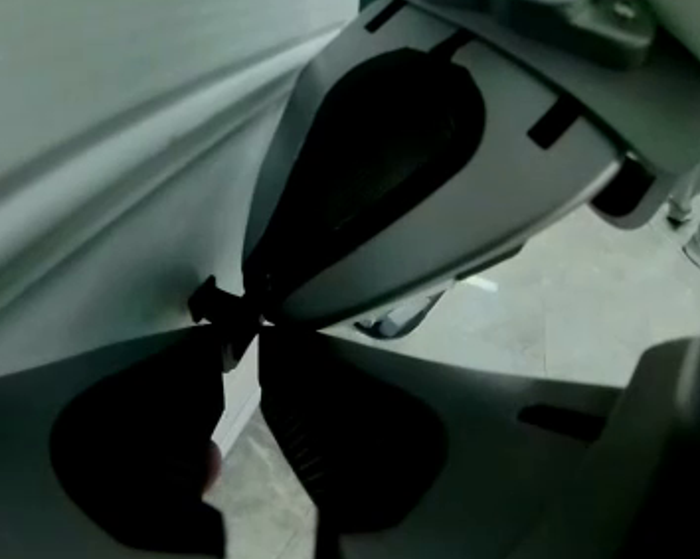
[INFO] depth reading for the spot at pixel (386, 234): 7.2 cm
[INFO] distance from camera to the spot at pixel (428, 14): 7.0 cm
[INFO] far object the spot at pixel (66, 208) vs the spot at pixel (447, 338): The spot at pixel (447, 338)
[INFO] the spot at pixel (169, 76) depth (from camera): 6.4 cm
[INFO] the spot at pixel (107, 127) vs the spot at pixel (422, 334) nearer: The spot at pixel (107, 127)
